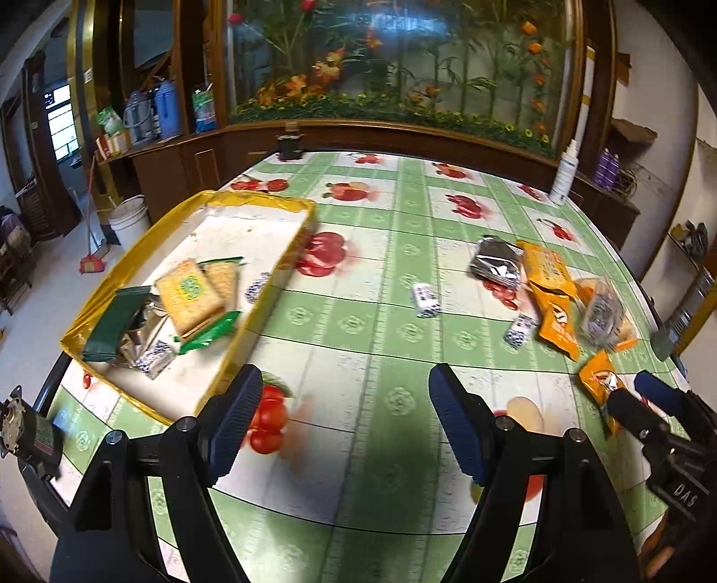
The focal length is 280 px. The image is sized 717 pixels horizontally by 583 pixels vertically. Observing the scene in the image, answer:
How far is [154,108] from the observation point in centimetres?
104.2

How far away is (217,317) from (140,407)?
0.094m

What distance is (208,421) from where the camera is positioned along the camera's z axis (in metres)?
0.073

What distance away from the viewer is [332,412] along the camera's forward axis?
185 millimetres

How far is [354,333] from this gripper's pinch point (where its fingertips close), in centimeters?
10.7

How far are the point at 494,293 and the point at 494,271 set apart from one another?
0.025 m

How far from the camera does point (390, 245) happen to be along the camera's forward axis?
334 mm

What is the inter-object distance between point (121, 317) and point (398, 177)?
0.512 metres

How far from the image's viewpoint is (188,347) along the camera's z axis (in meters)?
0.183

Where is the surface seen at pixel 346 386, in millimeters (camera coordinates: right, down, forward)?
(1, 69, 200)

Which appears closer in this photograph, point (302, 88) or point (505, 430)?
point (505, 430)

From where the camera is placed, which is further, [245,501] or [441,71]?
[441,71]

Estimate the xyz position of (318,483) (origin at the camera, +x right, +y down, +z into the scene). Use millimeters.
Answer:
(-17, 121, 147)

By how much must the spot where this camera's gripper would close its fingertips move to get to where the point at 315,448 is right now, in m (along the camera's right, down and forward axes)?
(-0.020, 0.069, 0.034)

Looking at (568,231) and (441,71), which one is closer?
(568,231)

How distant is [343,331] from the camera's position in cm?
23.9

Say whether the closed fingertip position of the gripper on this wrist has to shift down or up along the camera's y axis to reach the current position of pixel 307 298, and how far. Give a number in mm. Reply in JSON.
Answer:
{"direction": "up", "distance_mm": 31}

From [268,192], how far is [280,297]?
0.269m

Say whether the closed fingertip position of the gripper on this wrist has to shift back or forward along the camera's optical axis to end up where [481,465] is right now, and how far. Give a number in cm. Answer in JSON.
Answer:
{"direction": "back", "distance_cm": 7.1}

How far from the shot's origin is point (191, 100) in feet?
3.500

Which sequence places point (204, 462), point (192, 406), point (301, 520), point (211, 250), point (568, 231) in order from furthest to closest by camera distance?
point (568, 231) → point (211, 250) → point (192, 406) → point (301, 520) → point (204, 462)

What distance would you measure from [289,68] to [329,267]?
50.78 inches

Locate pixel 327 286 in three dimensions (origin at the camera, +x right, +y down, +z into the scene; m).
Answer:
(-0.018, -0.008, 0.279)

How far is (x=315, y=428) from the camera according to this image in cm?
17.6

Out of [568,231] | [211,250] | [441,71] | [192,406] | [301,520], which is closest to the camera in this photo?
[301,520]

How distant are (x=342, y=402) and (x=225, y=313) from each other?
11.3 centimetres

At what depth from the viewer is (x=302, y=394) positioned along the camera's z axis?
7.65 inches
